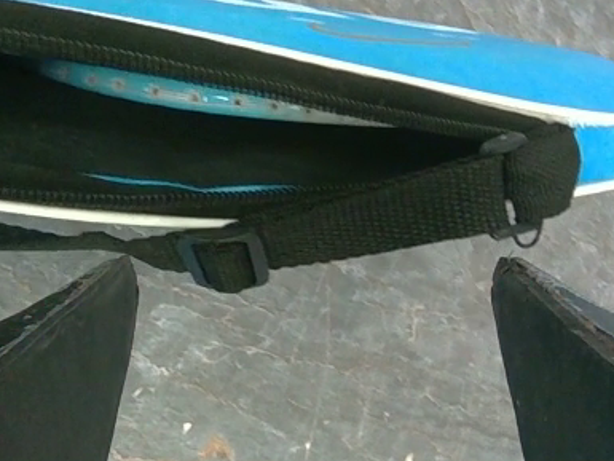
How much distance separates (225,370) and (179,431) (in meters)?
0.039

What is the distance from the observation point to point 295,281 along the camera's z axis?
39.7 cm

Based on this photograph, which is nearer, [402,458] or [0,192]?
[0,192]

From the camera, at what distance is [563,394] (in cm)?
10.6

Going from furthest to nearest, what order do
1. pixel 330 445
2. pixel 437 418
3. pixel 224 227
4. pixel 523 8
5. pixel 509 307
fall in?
pixel 523 8
pixel 437 418
pixel 330 445
pixel 224 227
pixel 509 307

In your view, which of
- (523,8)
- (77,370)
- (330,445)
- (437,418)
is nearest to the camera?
(77,370)

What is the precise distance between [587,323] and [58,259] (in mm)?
292

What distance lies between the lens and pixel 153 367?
14.34 inches

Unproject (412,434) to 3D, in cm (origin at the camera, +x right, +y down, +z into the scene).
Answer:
(6.5, 12.6, 43.1)

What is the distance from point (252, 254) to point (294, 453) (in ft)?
0.871

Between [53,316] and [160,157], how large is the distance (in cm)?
6.5

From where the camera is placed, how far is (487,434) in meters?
0.455

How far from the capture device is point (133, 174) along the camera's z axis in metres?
0.161

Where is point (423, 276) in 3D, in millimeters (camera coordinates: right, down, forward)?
(73, 29, 434)

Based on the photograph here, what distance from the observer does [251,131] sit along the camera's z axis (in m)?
0.168

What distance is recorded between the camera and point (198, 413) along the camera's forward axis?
14.73 inches

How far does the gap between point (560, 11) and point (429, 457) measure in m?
0.320

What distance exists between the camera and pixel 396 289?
1.397 ft

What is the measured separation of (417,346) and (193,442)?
0.482 feet

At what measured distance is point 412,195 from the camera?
0.157 m

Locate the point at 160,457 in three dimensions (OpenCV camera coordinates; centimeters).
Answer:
(-7.6, 11.7, 36.6)

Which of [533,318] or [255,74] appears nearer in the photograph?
[533,318]

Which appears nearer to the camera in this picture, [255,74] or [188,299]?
[255,74]
